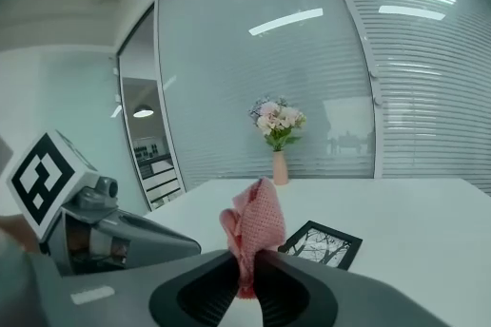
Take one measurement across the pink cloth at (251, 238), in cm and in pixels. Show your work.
Physical size ≈ 4.4 cm
Edge pixels: (227, 245), (285, 231)
Size in the image = √((285 − 227)² + (245 − 231)²) = 60 px
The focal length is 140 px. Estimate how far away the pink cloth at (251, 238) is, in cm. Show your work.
Distance from the camera = focal length × physical size ÷ size in the image = 140 × 4.4 ÷ 60 = 10.3 cm
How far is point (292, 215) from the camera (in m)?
0.336
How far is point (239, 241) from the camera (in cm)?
10.1
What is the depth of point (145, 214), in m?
1.473
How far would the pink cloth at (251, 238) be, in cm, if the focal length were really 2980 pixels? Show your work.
Distance from the camera = focal length × physical size ÷ size in the image = 2980 × 4.4 ÷ 60 = 218.5 cm
